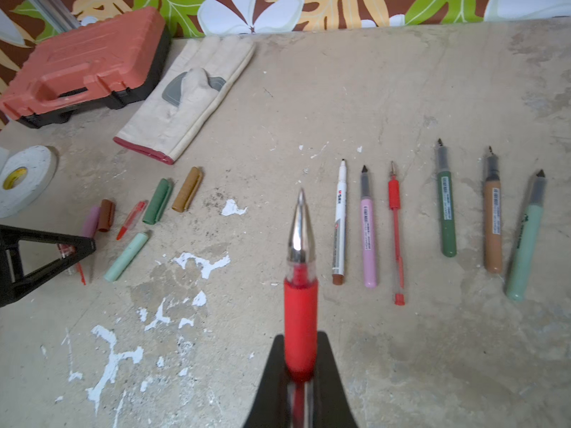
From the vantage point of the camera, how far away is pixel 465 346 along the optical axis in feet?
0.589

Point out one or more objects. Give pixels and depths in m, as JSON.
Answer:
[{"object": "uncapped red pen", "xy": [299, 296], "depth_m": 0.069}]

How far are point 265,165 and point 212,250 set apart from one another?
0.113 m

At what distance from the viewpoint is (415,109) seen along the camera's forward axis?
0.284m

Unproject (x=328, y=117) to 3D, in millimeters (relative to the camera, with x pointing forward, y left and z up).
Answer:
(310, -56, 116)

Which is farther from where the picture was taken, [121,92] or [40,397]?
[121,92]

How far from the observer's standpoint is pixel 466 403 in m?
0.166

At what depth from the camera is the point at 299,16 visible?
16.86 inches

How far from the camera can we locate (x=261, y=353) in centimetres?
21.1

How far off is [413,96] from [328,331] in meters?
0.276

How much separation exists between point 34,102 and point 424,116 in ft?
1.937

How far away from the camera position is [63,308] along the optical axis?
0.913ft

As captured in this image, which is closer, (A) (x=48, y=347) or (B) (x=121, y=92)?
(A) (x=48, y=347)

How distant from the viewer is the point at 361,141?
0.925 feet

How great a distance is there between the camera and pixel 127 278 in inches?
10.84

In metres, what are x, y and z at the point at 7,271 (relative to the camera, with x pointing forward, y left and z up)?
(0.213, 0.237, -0.046)

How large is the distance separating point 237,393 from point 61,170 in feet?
1.370

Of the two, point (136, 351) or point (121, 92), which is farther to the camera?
point (121, 92)
